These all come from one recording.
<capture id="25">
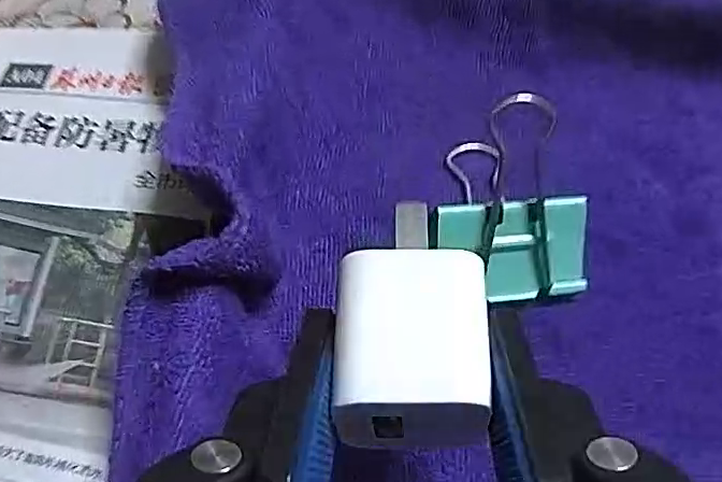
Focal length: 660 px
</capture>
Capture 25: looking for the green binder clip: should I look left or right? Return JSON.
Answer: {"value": "right"}
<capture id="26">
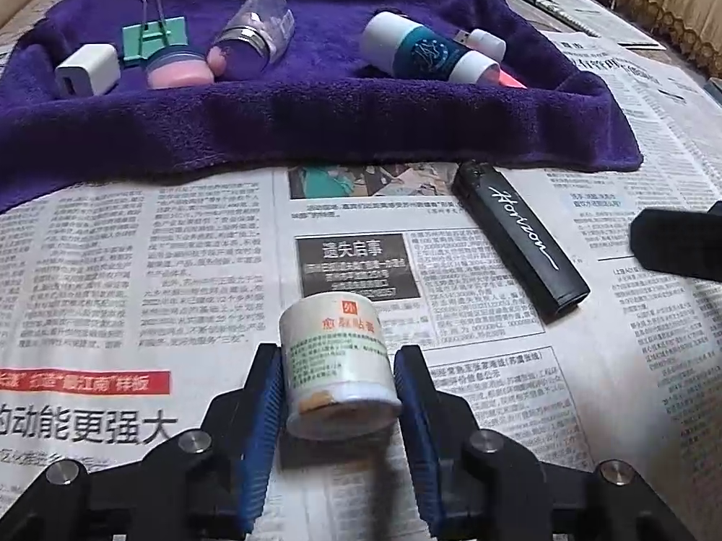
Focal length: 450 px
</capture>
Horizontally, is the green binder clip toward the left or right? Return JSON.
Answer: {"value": "left"}
